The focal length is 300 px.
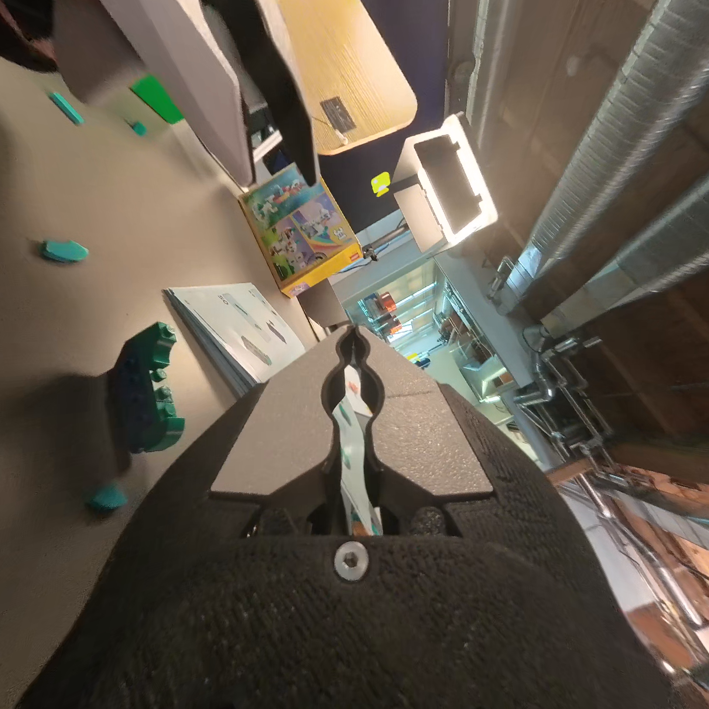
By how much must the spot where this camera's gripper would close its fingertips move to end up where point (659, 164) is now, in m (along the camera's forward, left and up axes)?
(2.202, -2.414, 1.494)

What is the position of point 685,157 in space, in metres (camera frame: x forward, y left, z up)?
(2.187, -2.436, 1.451)

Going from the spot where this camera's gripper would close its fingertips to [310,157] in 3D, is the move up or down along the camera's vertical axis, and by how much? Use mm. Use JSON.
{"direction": "up", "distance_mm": 73}

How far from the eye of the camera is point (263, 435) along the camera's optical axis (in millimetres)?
79

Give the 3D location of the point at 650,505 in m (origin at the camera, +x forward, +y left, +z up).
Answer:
(3.317, -3.296, -1.682)

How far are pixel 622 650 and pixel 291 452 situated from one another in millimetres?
65

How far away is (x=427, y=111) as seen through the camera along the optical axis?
1.758 m

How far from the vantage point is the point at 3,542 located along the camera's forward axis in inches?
2.92

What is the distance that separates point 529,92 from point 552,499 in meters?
4.146

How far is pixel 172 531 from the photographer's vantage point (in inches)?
2.29

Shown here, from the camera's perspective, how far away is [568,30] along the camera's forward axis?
2.297 metres

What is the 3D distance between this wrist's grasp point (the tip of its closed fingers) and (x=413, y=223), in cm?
77.3

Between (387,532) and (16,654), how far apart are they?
0.961ft

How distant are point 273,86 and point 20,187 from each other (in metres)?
0.119

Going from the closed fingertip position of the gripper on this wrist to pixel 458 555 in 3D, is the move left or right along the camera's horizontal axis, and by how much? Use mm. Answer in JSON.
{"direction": "right", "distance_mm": 18}

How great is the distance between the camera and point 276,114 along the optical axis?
0.128 m

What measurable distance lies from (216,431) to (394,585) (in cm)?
5.6

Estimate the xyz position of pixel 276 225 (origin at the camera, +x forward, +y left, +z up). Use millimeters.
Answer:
(482, 127, 210)

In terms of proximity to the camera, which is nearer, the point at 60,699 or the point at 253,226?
the point at 60,699

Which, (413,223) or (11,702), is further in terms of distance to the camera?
(413,223)

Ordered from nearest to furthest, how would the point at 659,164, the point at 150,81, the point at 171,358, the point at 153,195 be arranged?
the point at 171,358, the point at 153,195, the point at 150,81, the point at 659,164

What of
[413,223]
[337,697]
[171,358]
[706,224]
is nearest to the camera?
[337,697]

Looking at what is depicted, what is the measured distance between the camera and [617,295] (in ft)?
8.494

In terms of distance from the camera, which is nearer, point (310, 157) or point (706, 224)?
point (310, 157)

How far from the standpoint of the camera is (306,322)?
0.522m

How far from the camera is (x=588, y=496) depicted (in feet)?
14.723
